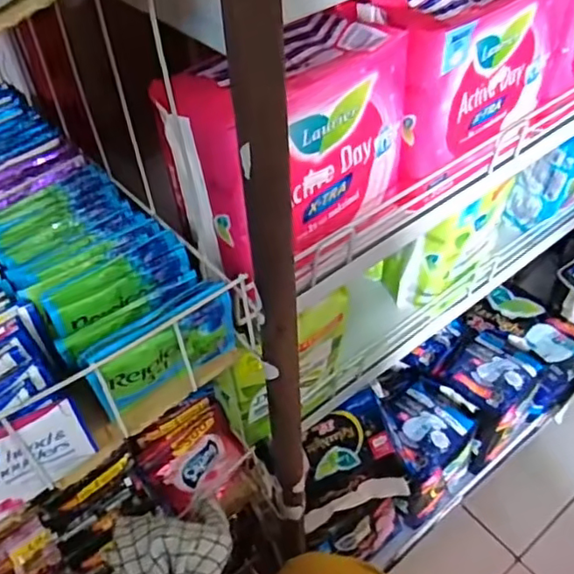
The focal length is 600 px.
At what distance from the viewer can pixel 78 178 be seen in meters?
0.46

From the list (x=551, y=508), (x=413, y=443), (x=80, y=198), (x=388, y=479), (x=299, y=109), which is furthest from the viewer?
(x=551, y=508)

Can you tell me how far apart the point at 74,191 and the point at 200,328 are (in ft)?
0.55

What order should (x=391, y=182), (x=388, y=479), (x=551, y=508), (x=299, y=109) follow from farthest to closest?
(x=551, y=508)
(x=388, y=479)
(x=391, y=182)
(x=299, y=109)

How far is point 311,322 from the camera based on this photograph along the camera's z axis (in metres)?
0.53

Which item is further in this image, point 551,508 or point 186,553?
point 551,508

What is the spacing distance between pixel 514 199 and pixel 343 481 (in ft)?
1.38

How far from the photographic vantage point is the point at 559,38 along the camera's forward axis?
0.55m

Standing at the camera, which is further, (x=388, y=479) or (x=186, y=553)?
(x=388, y=479)

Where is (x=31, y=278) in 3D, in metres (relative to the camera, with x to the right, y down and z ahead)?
(-0.168, -0.006, 0.393)

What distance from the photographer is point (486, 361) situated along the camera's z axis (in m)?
0.79

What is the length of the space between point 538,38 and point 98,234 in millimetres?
404

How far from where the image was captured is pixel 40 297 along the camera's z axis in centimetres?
38.2

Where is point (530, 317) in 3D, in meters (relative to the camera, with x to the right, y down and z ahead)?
(0.367, 0.045, 0.918)

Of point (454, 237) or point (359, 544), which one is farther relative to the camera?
point (359, 544)

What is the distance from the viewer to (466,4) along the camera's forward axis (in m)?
0.47

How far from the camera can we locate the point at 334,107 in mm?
408

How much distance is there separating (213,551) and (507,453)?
556mm

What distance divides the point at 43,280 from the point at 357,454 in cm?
39.6

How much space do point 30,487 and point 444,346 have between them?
23.10 inches

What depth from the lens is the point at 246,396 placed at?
0.54 m

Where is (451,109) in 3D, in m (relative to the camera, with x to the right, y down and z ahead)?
(0.133, -0.144, 0.488)

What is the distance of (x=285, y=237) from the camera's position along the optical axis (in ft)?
1.11
